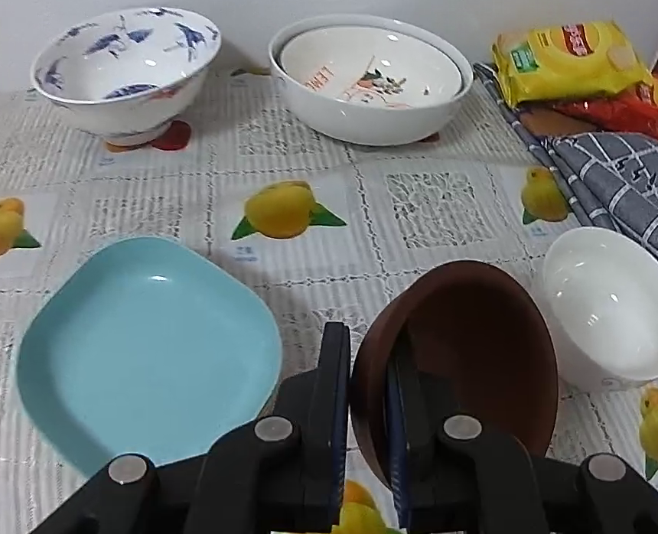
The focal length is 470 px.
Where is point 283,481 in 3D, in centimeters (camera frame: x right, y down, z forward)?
(-0.8, 3.5, 7.2)

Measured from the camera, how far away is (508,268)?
352 millimetres

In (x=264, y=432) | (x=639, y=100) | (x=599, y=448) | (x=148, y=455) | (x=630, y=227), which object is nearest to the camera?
(x=264, y=432)

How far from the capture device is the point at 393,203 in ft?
1.252

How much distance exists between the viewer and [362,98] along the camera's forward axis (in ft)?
1.482

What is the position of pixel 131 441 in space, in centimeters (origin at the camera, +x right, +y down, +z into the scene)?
(-11.3, 10.1, 24.0)

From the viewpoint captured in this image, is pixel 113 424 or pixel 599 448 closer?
pixel 113 424

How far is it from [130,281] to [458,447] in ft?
0.856

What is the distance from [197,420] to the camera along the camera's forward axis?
9.95 inches

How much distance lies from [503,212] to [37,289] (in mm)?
385

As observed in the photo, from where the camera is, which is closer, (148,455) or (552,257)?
(148,455)

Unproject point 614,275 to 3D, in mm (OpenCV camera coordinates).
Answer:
(213, 11, 308)

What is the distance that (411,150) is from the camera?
1.403ft

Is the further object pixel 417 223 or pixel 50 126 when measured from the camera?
pixel 50 126

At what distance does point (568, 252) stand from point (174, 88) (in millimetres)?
321

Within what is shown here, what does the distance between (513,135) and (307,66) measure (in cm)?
23.2

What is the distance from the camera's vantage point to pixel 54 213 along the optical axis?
1.120ft

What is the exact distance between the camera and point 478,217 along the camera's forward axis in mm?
385

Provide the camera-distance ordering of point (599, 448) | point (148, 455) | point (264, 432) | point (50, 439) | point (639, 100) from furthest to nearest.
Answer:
1. point (639, 100)
2. point (599, 448)
3. point (148, 455)
4. point (50, 439)
5. point (264, 432)

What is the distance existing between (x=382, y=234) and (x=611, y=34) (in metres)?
0.377

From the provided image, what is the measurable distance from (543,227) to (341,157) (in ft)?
0.632

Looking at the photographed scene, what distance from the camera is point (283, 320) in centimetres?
31.0

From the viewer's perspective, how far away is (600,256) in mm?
308
